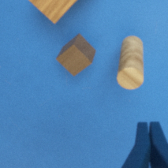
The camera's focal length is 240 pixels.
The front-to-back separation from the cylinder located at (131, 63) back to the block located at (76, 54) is 0.038m.
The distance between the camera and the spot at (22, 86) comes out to 0.309m.
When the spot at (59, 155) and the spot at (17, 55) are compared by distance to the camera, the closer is the spot at (17, 55).
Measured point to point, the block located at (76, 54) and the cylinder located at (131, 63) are 0.061m apart.
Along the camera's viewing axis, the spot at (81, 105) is 0.308m out.
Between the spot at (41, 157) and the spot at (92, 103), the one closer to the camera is the spot at (92, 103).
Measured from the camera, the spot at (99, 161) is 0.381m away.
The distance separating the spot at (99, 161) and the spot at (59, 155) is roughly 0.068m.
